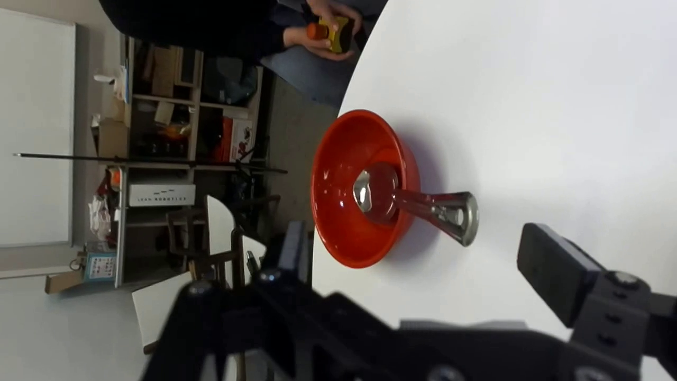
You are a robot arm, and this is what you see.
(1) Compute the depth of the spot at (643, 326) in camera coordinates. (in centimetres) A rough figure will do. Just the number.
Solution: 9
(2) Give the depth of the spot at (594, 77) relative to the camera. (in centimetres) A rough figure will do. Just the number.
Solution: 27
(3) how far away is the spot at (520, 265) from the camera in this shot
(in centimetres) A rough figure will do. Just the number.
Solution: 16
(4) Nearer to camera: the spot at (452, 99), or the spot at (170, 78)?
Solution: spot at (452, 99)
(5) Can you tell how far the spot at (503, 194) is from the camera? (in centimetres) A rough figure will do. Just the number.
Solution: 33
(6) Is the spot at (565, 234) less than 20cm out from the lens? (Y/N)
Solution: N
